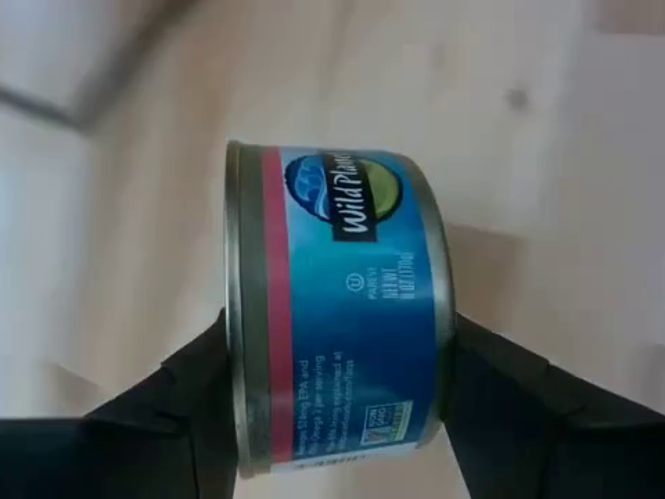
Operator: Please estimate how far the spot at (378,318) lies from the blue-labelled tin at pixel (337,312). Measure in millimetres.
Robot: 8
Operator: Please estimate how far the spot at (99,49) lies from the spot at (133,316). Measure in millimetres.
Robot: 139
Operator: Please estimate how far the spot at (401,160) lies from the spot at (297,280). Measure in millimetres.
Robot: 42
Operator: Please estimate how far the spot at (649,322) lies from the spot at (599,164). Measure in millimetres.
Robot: 55
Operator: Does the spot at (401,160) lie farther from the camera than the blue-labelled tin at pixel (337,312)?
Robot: yes
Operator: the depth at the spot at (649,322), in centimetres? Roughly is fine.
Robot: 15
